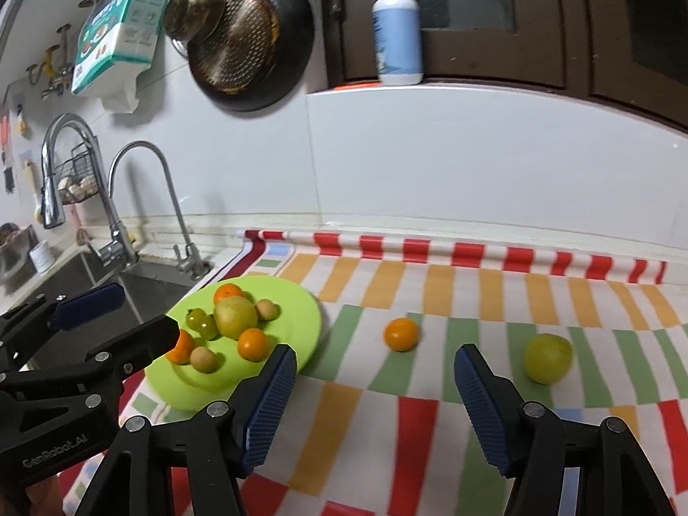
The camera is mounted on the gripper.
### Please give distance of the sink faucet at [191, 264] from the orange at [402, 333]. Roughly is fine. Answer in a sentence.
Measured point to point, the sink faucet at [191, 264] and the orange at [402, 333] are 0.39 meters apart.

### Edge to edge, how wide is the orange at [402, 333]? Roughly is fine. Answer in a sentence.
The span of the orange at [402, 333] from edge to edge is 0.04 meters.

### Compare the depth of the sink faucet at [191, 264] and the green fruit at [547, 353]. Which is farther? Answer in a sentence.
In this photo, of the sink faucet at [191, 264] and the green fruit at [547, 353], the more distant one is the sink faucet.

